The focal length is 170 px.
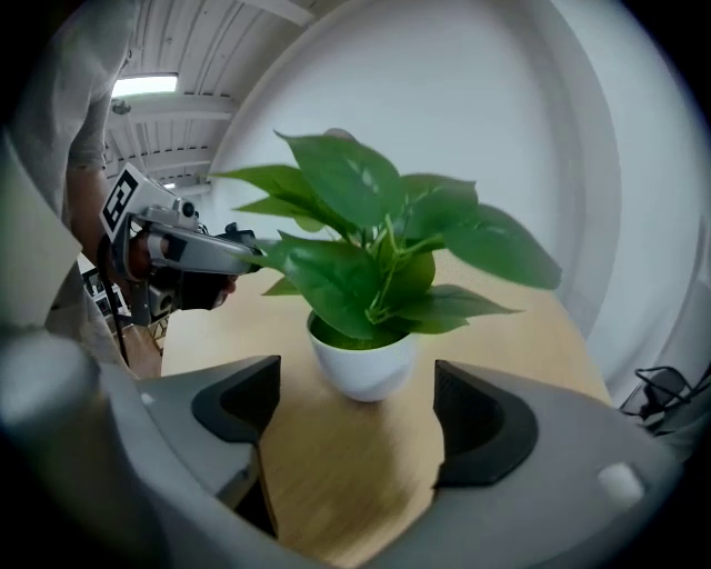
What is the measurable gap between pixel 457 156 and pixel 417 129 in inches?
9.28

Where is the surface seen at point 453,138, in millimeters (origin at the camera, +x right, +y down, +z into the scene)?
(427, -629, 543)

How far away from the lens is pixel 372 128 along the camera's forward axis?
723mm

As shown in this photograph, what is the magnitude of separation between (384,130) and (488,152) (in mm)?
516

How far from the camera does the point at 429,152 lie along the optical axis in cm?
63.2

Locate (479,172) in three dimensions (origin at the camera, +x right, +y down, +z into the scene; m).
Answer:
(0.520, -0.461, 0.545)

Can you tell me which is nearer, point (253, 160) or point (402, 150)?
point (402, 150)

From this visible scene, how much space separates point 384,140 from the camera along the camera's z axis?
72.0cm

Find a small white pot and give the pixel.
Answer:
(362,361)

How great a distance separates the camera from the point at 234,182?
1.90m

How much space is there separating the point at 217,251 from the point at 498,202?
88.3cm

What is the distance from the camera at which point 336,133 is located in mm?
444

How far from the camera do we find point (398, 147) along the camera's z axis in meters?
0.70

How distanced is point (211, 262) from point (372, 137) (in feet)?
3.34

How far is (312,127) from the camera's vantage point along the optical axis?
3.002ft

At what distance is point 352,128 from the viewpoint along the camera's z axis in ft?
2.56
